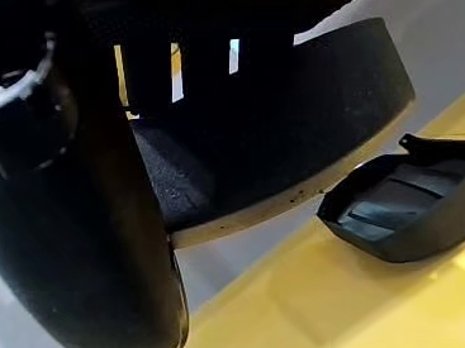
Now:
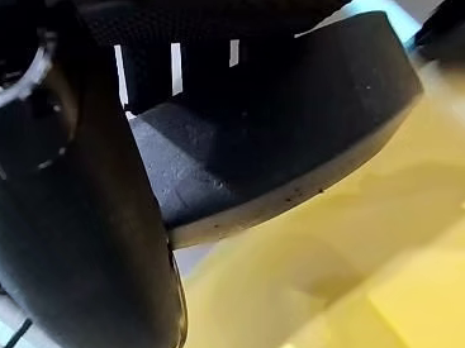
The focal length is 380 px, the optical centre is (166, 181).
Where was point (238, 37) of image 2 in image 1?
on the gripper
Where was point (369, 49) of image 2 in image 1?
on the gripper
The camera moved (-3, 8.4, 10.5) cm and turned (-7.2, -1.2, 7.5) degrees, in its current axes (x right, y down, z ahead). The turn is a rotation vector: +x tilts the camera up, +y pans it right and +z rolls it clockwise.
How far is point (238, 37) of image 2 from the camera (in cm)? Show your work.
In image 1: it moves with the camera, so can't triangulate
Estimated depth: about 6.8 cm
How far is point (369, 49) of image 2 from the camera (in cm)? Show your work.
In image 1: it moves with the camera, so can't triangulate
Estimated depth: about 8.7 cm
